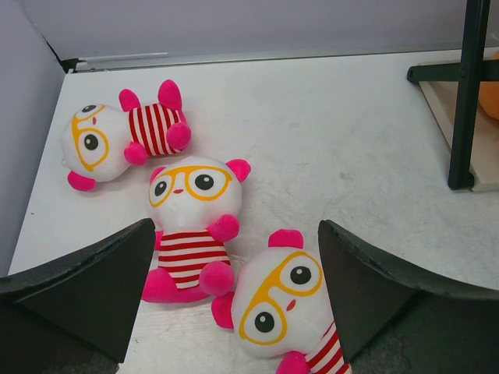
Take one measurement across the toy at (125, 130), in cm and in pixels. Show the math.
Real span ≈ 18.1 cm
Opposite edges: (63, 158), (181, 107)
Span in pixels = √((181 - 63)² + (158 - 107)²) = 129 px
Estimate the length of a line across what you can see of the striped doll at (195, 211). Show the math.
Real span ≈ 17.4 cm
Opposite edges: (189, 302), (200, 157)
Span in pixels = √((200 - 189)² + (302 - 157)²) = 145 px
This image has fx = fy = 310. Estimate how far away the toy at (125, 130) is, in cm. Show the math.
Distance = focal length × real span / span in pixels = 310 × 18.1 / 129 = 43.5 cm
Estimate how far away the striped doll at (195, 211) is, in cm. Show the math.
Distance = focal length × real span / span in pixels = 310 × 17.4 / 145 = 37.2 cm
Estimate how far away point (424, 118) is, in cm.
50.2
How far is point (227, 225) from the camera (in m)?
0.35
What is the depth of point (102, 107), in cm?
43.9
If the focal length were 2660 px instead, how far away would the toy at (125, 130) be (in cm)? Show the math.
Distance = focal length × real span / span in pixels = 2660 × 18.1 / 129 = 373.2 cm
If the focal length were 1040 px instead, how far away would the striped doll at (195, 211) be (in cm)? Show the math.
Distance = focal length × real span / span in pixels = 1040 × 17.4 / 145 = 124.8 cm
